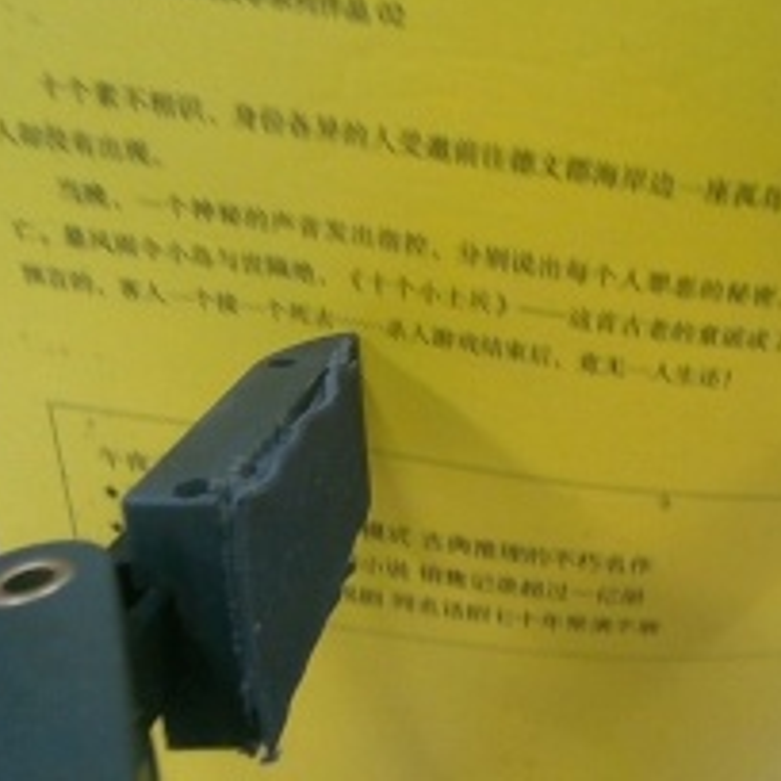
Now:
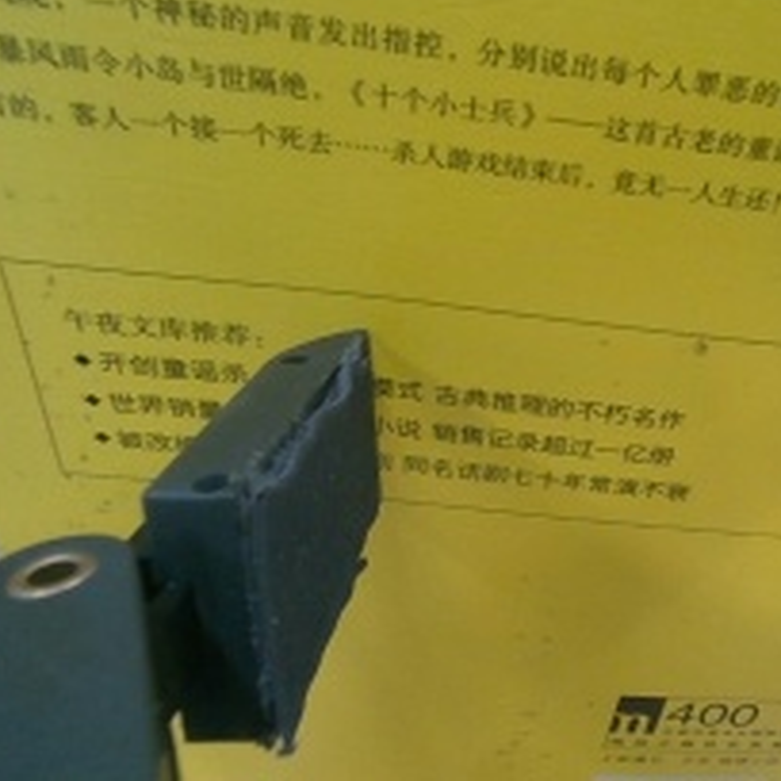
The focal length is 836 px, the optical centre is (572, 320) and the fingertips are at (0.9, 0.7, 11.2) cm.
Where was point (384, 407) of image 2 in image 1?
[376, 546]
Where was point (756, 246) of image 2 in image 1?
[710, 418]
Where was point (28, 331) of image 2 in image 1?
[68, 466]
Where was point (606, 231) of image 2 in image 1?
[573, 405]
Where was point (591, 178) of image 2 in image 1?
[558, 358]
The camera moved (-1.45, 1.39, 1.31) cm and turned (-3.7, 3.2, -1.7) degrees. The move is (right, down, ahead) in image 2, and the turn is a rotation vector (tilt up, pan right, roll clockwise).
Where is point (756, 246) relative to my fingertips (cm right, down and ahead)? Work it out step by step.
Match in image 1: (710, 418)
Lens distortion: small
With the camera's turn undone = (710, 418) rotated by (3.7, -3.2, 1.7) degrees = (660, 366)
Shift in y = 366 - 246 = 120 px
Pixels from centre = 366 - 320 = 46 px
Depth = (focal length * move down - pixels from centre * move ahead) / shift = (836 * 1.39 - 46 * 1.31) / 120 = (1162.04 - 60.26) / 120 = 1101.78 / 120 = 9.2 cm
Right of the camera = (x - centre x) * depth / focal length = (756 - 572) * 9.2 / 836 = 2.0 cm
Down from the camera = (y - centre y) * depth / focal length = (246 - 320) * 9.2 / 836 = -0.8 cm
Offset = (right, down, depth) - fingertips = (2.0, -0.8, 9.2) - (0.9, 0.7, 11.2) = (1.1, -1.5, -2.0) cm
Between the fingers? no
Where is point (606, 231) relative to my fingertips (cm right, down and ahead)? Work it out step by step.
Match in image 1: (573, 405)
Lens distortion: small
With the camera's turn undone = (573, 405) rotated by (3.7, -3.2, 1.7) degrees = (525, 350)
Shift in y = 350 - 231 = 119 px
Pixels from centre = 350 - 320 = 30 px
Depth = (focal length * move down - pixels from centre * move ahead) / shift = (836 * 1.39 - 30 * 1.31) / 119 = (1162.04 - 39.3) / 119 = 1122.74 / 119 = 9.4 cm
Right of the camera = (x - centre x) * depth / focal length = (606 - 572) * 9.4 / 836 = 0.4 cm
Down from the camera = (y - centre y) * depth / focal length = (231 - 320) * 9.4 / 836 = -1.0 cm
Offset = (right, down, depth) - fingertips = (0.4, -1.0, 9.4) - (0.9, 0.7, 11.2) = (-0.5, -1.7, -1.8) cm
Between the fingers? no
